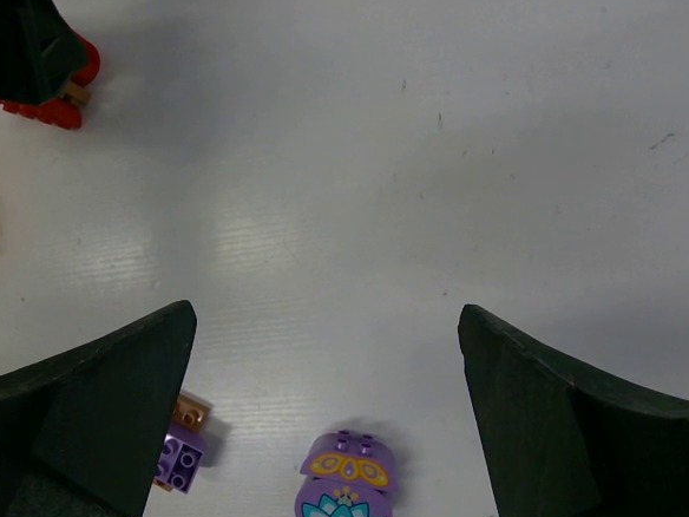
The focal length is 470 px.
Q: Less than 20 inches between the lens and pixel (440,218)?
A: Yes
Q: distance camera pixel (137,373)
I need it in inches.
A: 4.3
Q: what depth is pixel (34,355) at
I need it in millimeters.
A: 351
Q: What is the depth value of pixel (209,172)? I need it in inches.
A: 13.6
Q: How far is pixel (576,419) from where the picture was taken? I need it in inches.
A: 2.9
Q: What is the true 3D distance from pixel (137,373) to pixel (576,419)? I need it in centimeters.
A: 9.4
